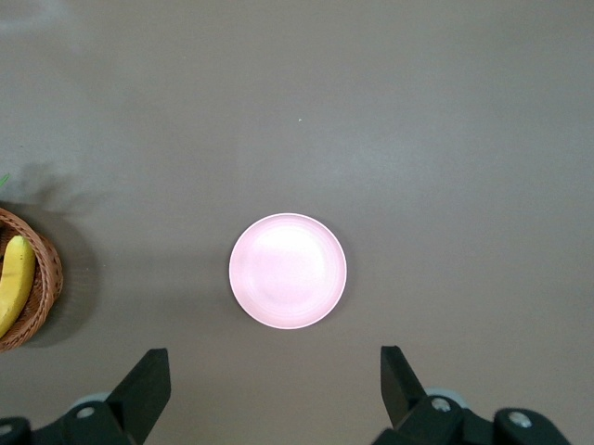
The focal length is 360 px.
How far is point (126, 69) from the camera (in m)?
0.608
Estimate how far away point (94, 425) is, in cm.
9.8
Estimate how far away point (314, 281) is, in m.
0.615
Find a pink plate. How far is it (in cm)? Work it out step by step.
Location: (289, 271)
Endpoints: (228, 271), (346, 271)
Size in the image = 346 − 228 = 118 px
Physical size ≈ 19.8 cm
Depth = focal length × physical size ÷ size in the image = 360 × 19.8 ÷ 118 = 60.4 cm
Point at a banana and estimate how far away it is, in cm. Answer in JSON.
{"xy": [14, 283], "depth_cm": 57.4}
